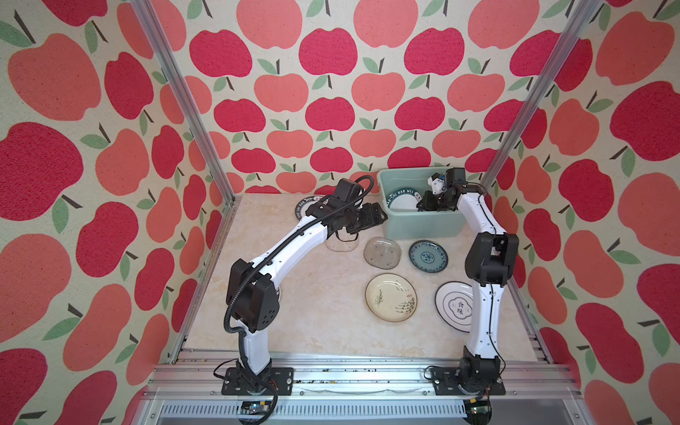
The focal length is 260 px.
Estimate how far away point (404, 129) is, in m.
1.01
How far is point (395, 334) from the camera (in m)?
0.84
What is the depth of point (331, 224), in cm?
59.6
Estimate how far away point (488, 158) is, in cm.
110.1
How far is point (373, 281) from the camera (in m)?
0.94
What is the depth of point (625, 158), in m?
0.62
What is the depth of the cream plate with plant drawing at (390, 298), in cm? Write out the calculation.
Physical size: about 18.3 cm
Opposite edges: (364, 298), (417, 298)
Apparent size = 417 - 364 = 53 px
Distance from the camera = focal length * physical size / apparent size = 260 * 18.3 / 53 = 89.8 cm
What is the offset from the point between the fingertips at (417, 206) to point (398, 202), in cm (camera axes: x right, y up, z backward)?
-6.1, 2.0, -6.0
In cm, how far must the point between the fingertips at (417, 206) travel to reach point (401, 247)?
17.6
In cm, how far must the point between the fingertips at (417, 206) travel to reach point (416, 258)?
20.8
